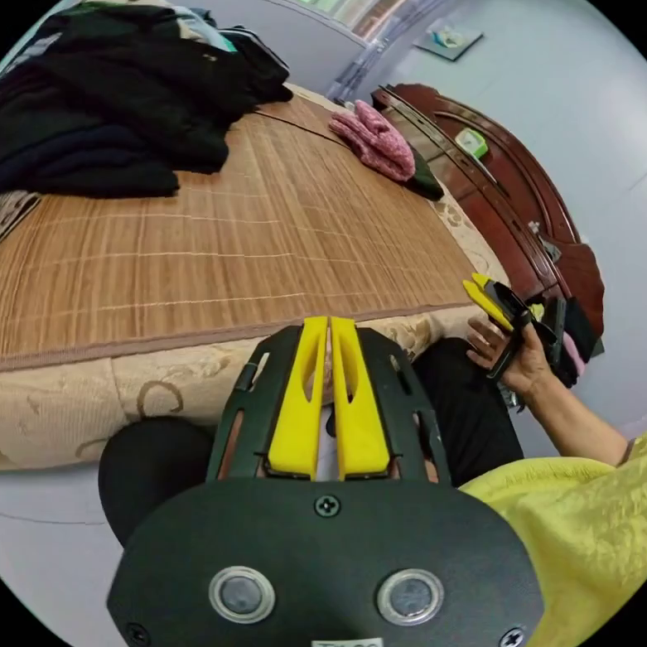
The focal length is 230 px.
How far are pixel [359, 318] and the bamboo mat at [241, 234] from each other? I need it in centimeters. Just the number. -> 20.3
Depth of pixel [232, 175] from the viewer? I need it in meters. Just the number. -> 0.342
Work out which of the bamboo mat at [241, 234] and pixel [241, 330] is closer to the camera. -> pixel [241, 330]
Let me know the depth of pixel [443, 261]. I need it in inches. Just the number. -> 26.7
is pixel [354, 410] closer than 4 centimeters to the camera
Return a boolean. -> false
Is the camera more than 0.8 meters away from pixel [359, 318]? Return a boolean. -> false
